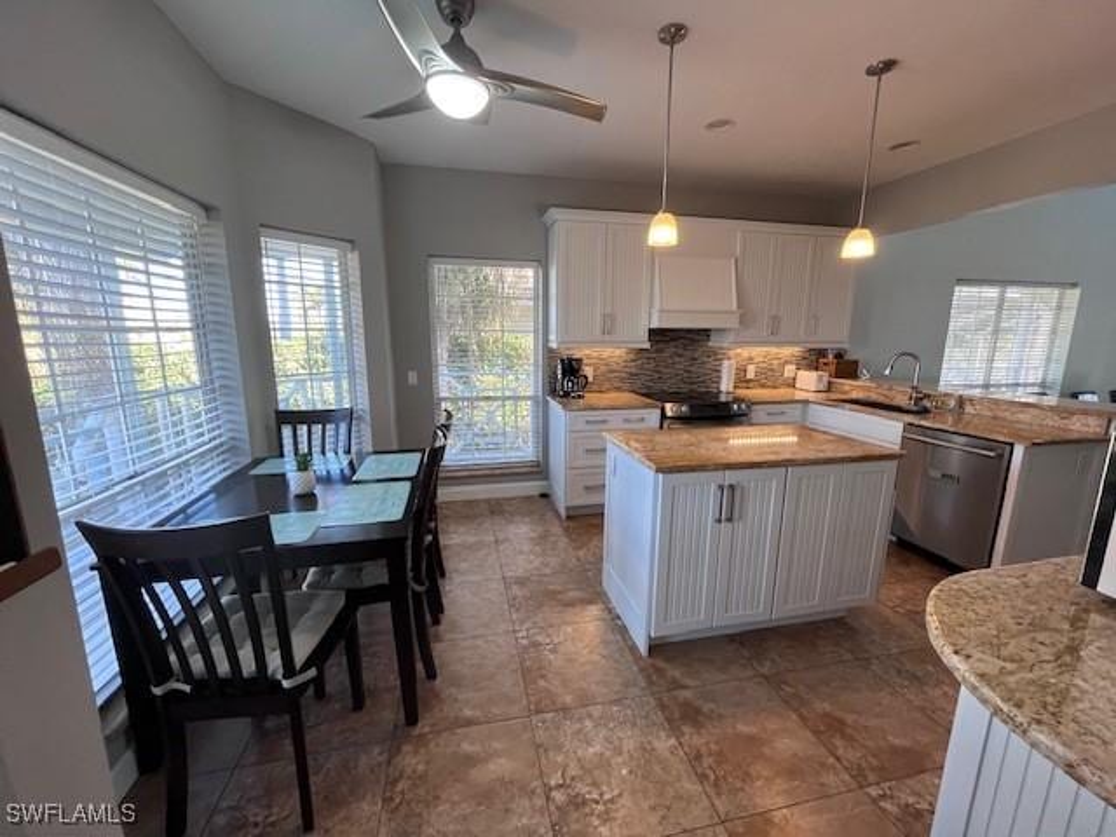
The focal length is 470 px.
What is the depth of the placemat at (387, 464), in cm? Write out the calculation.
Endpoints: (356, 467), (421, 464)
True span: about 33.8 cm
Span in pixels = sqrt((421 - 356)^2 + (467 - 464)^2) = 65 px
Distance from the camera = focal length * true span / span in pixels = 470 * 33.8 / 65 = 244.4 cm
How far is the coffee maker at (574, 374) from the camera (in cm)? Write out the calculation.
Endpoints: (571, 355), (571, 398)
True span: about 35.5 cm
Span in pixels = 398 - 355 = 43 px
Distance from the camera = focal length * true span / span in pixels = 470 * 35.5 / 43 = 388.0 cm
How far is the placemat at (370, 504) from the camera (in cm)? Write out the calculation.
Endpoints: (319, 507), (409, 501)
True span: about 36.9 cm
Span in pixels = sqrt((409 - 319)^2 + (507 - 501)^2) = 90 px
Distance from the camera = focal length * true span / span in pixels = 470 * 36.9 / 90 = 192.7 cm
